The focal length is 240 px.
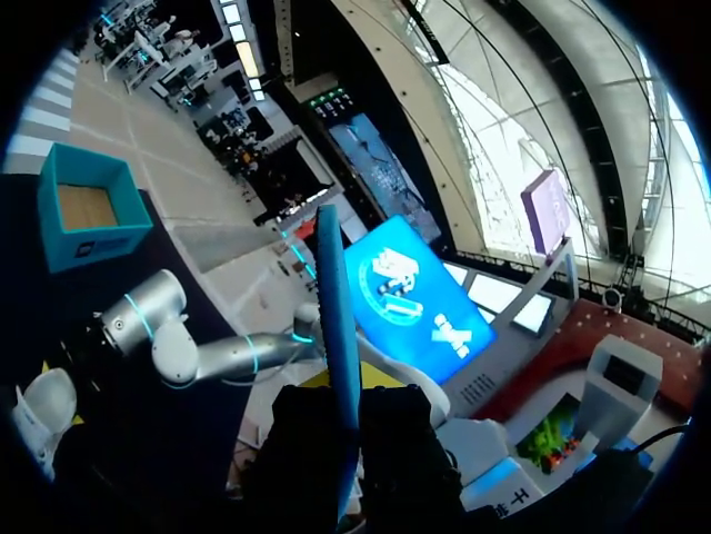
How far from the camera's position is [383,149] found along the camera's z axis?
6957mm

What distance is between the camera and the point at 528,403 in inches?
58.80

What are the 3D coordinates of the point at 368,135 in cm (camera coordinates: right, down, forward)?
(47.8, -447.7, 674.0)

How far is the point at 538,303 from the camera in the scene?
2.217 m

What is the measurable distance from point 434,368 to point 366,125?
761.2cm

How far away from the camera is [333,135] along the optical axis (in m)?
6.594

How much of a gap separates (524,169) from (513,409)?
594.2 centimetres

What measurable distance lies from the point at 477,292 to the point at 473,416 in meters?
2.097

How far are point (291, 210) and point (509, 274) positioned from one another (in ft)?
21.687

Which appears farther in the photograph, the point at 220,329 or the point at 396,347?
the point at 396,347

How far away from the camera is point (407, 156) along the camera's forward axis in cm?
700.0

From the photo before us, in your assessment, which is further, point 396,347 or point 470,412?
point 470,412

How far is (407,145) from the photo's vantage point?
671.1 cm

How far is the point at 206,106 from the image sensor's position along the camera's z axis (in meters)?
4.498

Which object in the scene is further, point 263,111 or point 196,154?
point 263,111

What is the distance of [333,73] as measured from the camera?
5.671 metres

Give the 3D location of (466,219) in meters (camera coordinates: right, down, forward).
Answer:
(3.480, -1.633, 6.572)

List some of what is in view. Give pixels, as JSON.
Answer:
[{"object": "insole", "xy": [339, 323]}, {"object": "shoe", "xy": [39, 417]}]
